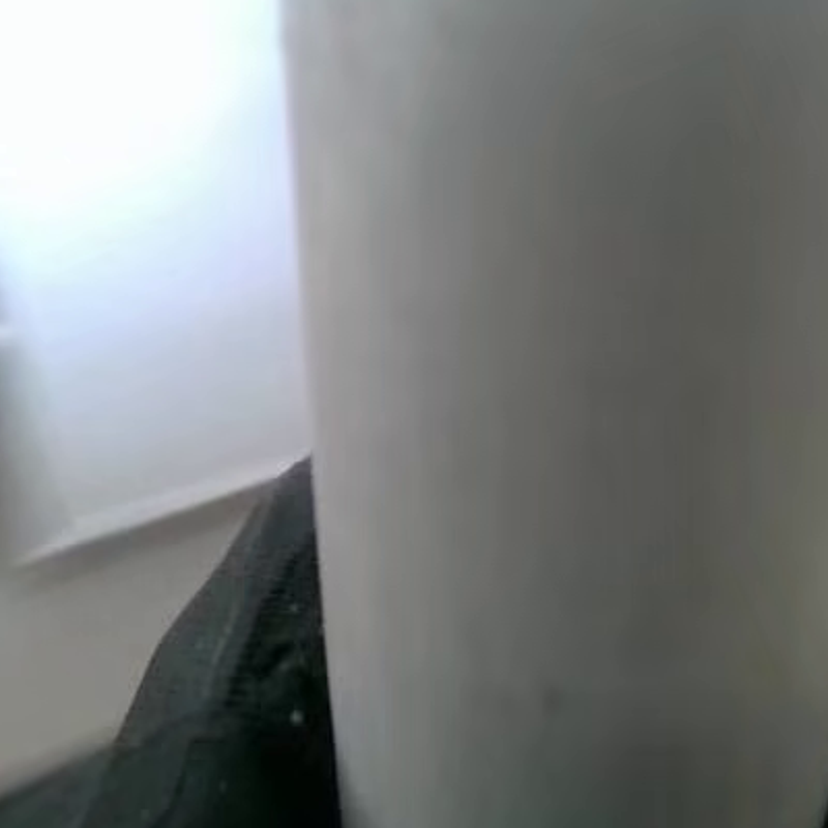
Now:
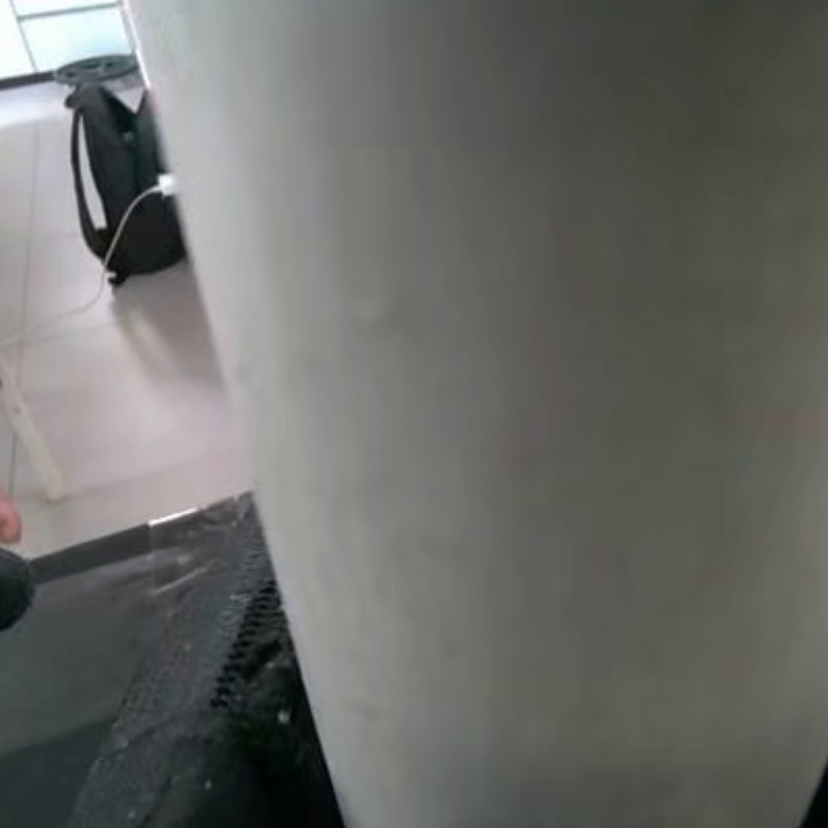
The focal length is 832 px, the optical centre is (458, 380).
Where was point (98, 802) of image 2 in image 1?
on the gripper
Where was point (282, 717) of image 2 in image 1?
on the gripper
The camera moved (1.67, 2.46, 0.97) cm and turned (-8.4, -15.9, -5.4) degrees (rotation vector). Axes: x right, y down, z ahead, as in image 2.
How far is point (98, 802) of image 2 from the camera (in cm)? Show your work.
Same point in image 1: it moves with the camera, so can't triangulate
Estimated depth ≈ 5.6 cm
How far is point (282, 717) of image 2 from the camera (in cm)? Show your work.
Same point in image 1: it moves with the camera, so can't triangulate
Estimated depth ≈ 6.0 cm
